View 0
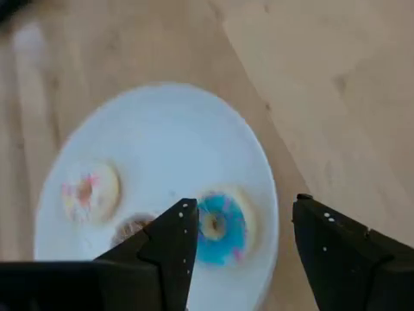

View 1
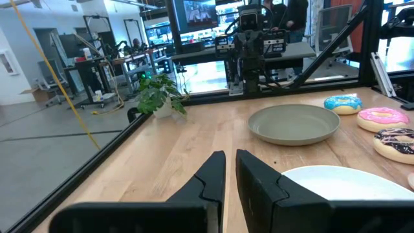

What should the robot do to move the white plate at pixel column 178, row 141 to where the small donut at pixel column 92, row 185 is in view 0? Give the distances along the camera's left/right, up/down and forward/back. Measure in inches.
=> left by 3.0, down by 1.4 and forward by 0.8
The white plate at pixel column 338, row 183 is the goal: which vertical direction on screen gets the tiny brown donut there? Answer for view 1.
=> down
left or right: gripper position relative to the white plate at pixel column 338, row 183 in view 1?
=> left
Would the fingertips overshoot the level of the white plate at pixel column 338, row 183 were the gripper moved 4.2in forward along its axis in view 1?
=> No.
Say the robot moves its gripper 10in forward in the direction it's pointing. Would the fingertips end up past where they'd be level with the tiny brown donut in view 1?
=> Yes.
